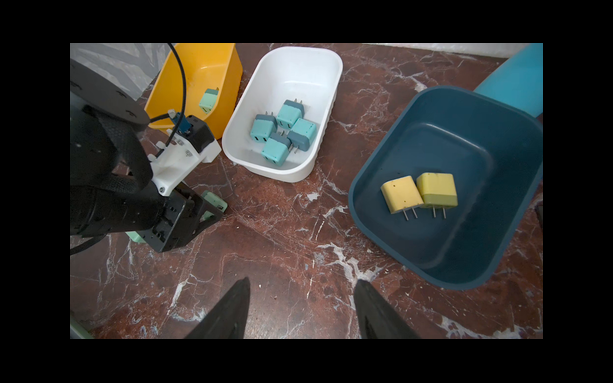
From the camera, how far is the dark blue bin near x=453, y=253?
Depth: 22.2cm.
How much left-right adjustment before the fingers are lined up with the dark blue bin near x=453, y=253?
Approximately 20.4cm to the right.
